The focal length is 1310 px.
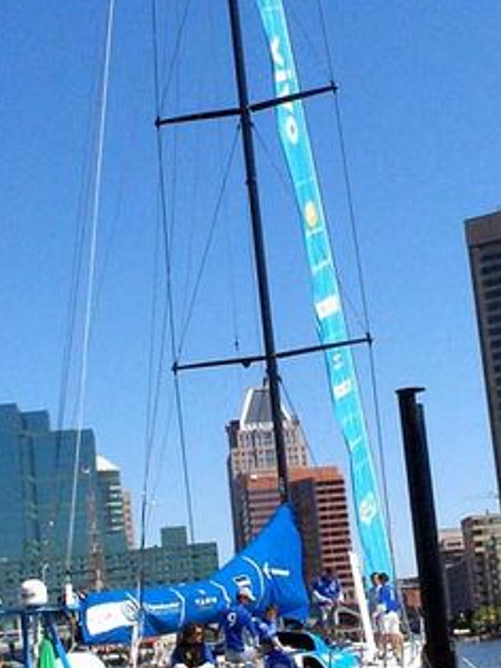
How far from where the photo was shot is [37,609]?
647 inches

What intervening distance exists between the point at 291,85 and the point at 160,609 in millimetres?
14422

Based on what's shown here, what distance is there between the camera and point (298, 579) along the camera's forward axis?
20.7 metres

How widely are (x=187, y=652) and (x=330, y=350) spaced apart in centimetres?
915

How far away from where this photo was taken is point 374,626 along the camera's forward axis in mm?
26054

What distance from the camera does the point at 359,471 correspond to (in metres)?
26.6

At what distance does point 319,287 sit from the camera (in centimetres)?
2857

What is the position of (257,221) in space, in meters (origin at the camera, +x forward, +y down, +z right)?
(26.35, -2.24, 0.15)

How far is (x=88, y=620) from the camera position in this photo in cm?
1780

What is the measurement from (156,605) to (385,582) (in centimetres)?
835

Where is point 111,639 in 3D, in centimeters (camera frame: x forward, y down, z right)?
(1766, 413, -188)

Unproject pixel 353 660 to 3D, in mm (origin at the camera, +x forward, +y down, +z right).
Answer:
(22806, 5730, 1804)

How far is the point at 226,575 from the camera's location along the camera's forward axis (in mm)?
19397

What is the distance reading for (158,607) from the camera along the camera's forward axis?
18.1m

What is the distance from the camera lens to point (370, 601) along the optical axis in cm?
2600
